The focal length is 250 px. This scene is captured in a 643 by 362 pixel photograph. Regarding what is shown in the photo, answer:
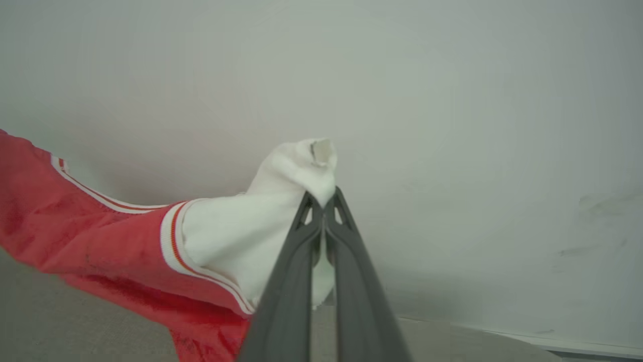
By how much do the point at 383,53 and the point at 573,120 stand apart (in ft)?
0.705

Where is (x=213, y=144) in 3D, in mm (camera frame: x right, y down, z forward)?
(-130, -42, 299)

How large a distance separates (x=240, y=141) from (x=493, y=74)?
0.890 ft

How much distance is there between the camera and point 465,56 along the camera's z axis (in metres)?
0.220

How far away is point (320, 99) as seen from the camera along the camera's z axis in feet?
0.837

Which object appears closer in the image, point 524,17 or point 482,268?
point 524,17

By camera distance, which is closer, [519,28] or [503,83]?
[519,28]

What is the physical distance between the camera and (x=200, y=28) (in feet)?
0.733

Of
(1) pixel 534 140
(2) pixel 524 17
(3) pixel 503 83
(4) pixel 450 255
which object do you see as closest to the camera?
(2) pixel 524 17

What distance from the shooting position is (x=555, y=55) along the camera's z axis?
21.1 cm

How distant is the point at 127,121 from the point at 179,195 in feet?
0.395

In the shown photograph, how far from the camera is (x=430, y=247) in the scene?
15.07 inches

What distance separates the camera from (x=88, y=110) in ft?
0.933

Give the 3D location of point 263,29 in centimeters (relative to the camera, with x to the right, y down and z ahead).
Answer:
(-5.1, -13.4, 22.1)

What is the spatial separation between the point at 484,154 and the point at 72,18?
17.80 inches

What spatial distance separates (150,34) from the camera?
0.753 ft

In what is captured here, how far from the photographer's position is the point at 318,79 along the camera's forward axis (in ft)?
0.798

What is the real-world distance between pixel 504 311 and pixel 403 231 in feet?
0.964

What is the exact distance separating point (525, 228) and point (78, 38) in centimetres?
58.9

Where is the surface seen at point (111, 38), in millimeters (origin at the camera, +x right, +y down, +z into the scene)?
(-207, -138, 234)

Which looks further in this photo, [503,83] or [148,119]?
[148,119]

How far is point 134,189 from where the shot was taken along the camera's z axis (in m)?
0.360

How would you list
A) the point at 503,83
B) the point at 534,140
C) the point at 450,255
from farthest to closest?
the point at 450,255 > the point at 534,140 > the point at 503,83
